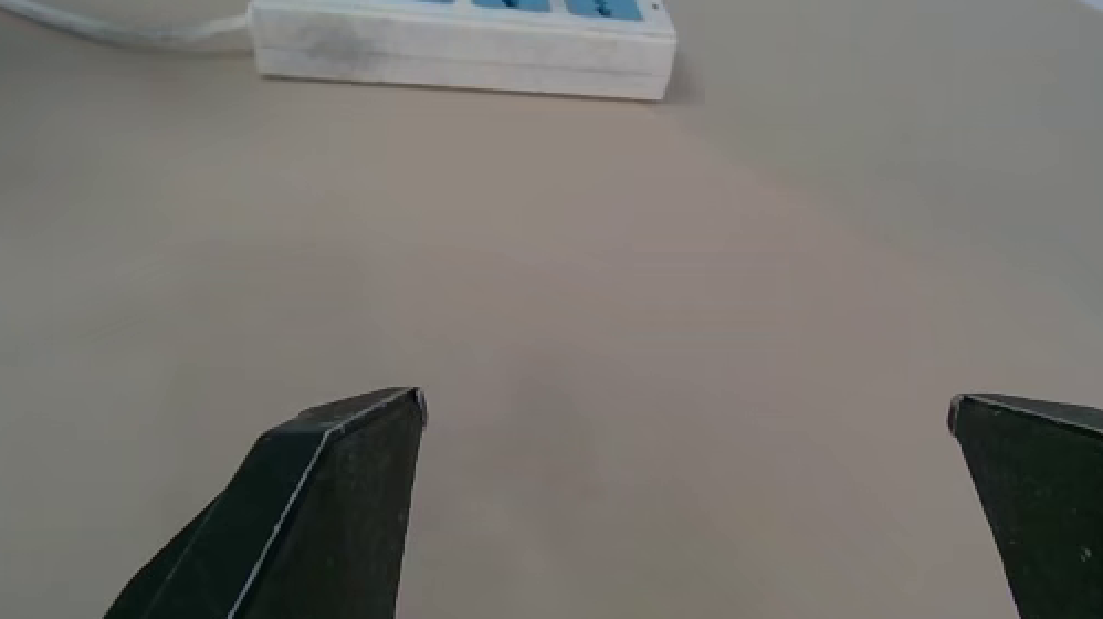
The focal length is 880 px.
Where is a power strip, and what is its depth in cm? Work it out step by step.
Location: (337, 12)
Endpoints: (250, 6), (675, 39)
Size in the image = sqrt((675 - 250)^2 + (39 - 6)^2) = 426 px
Real size: about 17.2 cm
Depth = focal length * real size / size in the image = 880 * 17.2 / 426 = 35.5 cm
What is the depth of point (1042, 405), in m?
0.091
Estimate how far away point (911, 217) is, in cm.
38.8
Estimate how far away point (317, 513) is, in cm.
7.1
